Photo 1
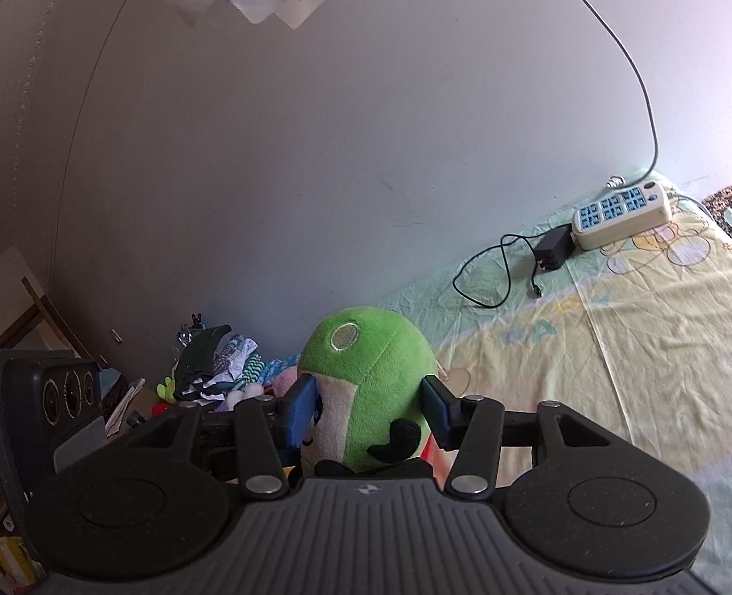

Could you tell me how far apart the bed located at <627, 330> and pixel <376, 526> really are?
~383 mm
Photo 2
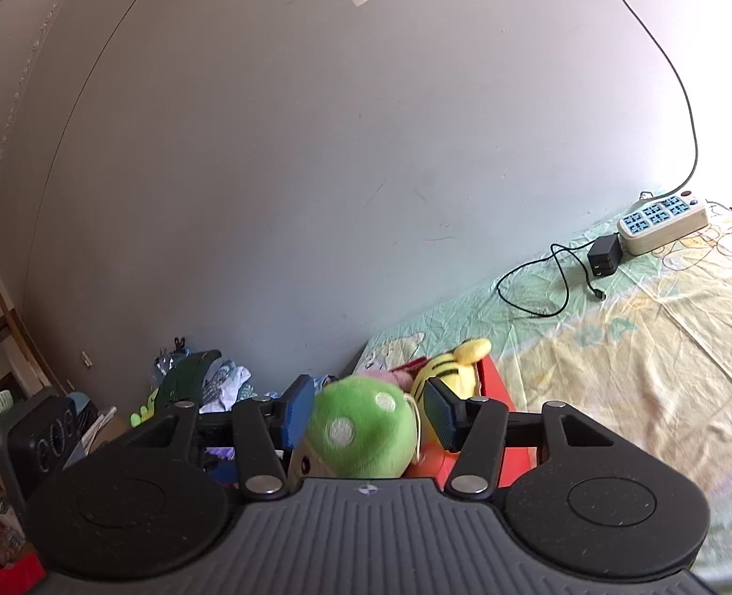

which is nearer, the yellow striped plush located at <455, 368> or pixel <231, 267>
the yellow striped plush located at <455, 368>
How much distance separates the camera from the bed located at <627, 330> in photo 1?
~304 mm
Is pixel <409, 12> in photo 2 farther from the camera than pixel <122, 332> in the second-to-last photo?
nope
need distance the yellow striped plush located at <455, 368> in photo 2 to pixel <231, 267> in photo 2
~745 mm
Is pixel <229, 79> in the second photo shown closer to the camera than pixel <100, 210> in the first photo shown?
yep
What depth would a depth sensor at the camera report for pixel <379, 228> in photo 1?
~773 mm
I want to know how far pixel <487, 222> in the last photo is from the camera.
~652 mm
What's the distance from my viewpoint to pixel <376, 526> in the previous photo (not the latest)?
~46 mm
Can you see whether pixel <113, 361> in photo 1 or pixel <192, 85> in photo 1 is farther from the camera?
pixel <113, 361> in photo 1
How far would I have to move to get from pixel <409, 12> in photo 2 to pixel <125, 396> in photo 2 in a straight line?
~1809 mm
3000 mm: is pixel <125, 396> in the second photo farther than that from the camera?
nope
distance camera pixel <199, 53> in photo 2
~619 mm
